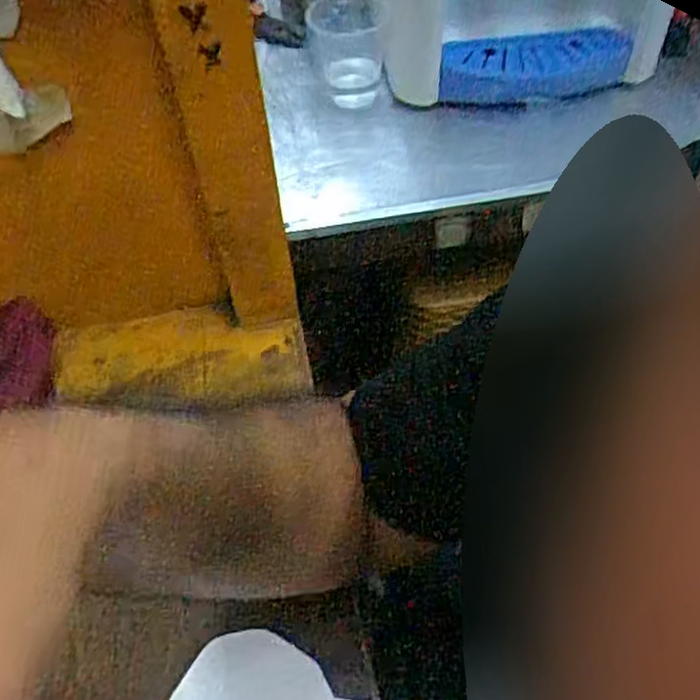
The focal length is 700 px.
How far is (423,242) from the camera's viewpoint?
731 mm

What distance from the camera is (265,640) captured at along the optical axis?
437 mm

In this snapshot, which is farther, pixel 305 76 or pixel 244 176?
pixel 305 76

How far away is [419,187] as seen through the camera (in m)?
0.70

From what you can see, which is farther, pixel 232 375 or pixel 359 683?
pixel 232 375

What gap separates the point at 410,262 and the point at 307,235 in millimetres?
128

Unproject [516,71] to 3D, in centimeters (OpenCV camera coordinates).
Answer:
(18.9, -31.5, 78.8)

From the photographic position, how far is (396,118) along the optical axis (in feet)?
2.56

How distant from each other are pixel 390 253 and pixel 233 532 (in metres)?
0.43

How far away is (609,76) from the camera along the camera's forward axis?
2.574ft

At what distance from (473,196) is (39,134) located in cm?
41.2

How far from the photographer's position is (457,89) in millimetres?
770

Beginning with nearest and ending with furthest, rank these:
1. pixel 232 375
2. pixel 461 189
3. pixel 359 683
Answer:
pixel 359 683 < pixel 232 375 < pixel 461 189

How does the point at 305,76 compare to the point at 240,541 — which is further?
the point at 305,76

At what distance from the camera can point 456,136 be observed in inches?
29.45

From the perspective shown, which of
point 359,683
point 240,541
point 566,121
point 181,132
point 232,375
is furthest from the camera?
point 566,121

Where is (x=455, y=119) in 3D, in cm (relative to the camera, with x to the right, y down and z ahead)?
(11.5, -25.3, 76.3)

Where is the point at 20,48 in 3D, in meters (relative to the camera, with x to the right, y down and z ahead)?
(-0.196, -0.180, 0.416)

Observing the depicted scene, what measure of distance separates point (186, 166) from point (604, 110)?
504mm

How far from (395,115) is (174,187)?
31.6cm

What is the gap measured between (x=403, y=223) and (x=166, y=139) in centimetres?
26.2

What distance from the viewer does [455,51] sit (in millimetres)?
767

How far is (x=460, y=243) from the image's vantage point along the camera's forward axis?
0.75 m
